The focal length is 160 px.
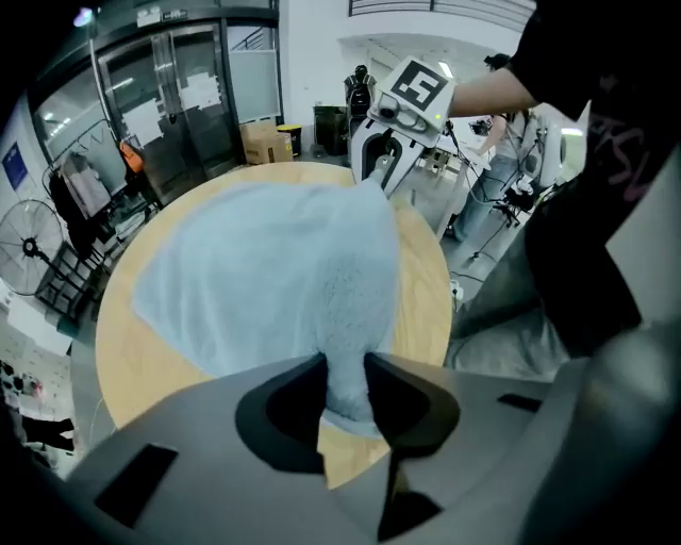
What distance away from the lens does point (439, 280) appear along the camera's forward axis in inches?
6.76

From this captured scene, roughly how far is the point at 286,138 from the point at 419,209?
2.071 metres

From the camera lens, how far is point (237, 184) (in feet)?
0.959

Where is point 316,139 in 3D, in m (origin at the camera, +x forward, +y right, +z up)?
(2.318, -0.428, 2.375)

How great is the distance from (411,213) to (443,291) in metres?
0.142

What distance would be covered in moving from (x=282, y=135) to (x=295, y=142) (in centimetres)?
49.2

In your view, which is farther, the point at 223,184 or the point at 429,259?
the point at 223,184

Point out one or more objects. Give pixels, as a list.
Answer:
- towel [286, 278]

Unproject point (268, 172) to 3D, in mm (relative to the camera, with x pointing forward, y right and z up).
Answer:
(333, -176, 248)

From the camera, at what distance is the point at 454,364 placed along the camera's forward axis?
347 mm

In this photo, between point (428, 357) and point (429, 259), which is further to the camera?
point (429, 259)

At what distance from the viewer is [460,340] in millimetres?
398

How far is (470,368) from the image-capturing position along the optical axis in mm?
295

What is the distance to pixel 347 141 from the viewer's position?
2.338m

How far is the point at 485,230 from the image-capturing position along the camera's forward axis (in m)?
1.459

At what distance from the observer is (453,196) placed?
838mm

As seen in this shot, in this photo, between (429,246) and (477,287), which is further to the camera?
(477,287)

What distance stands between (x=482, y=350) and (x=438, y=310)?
294 millimetres
